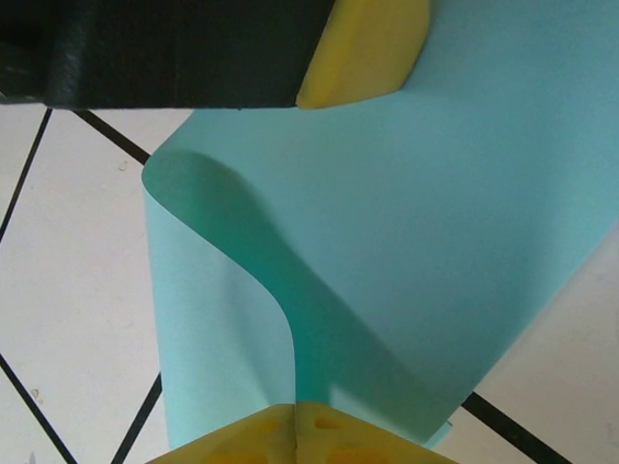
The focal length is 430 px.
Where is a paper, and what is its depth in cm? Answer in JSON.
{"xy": [413, 222], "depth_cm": 9.1}
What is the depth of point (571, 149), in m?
0.078
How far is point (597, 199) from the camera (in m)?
0.077
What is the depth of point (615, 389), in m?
0.075
